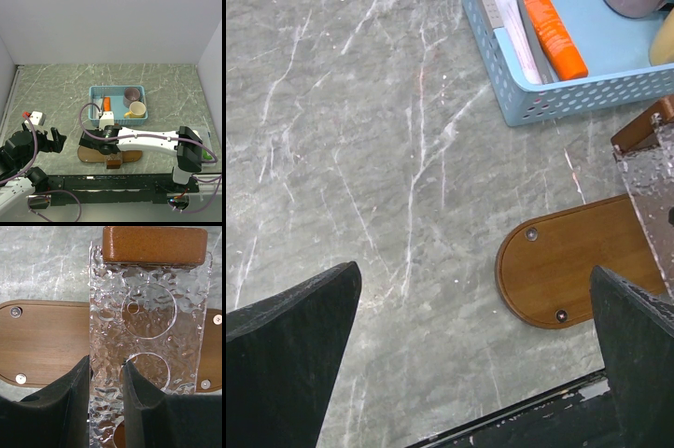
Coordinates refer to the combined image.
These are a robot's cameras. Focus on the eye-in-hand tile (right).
Input: Does the end effector need a leftward or rightward shift to align with the orange tube located at [554, 38]?
Output: Right
Input: I need the approach-axis distance from the fingertips to the orange tube located at [554, 38].
Output: 34.0 cm
